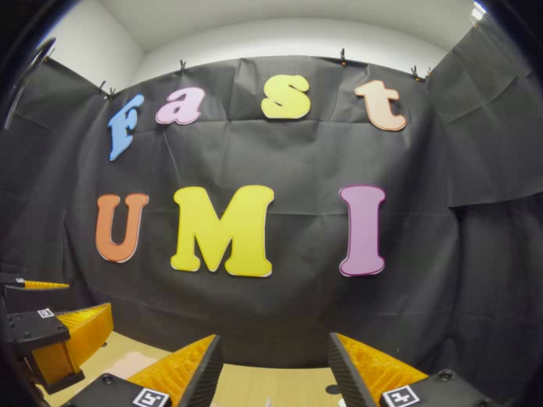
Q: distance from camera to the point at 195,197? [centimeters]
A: 86.9
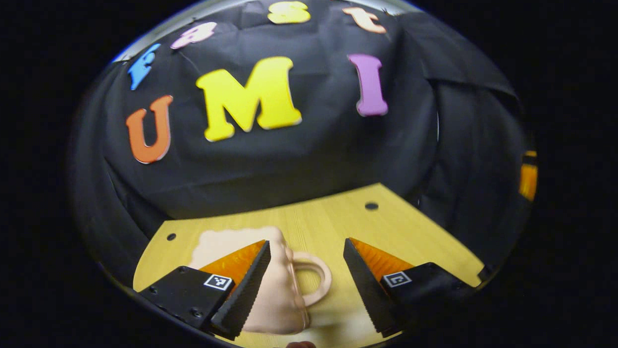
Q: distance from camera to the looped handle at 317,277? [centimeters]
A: 27.5
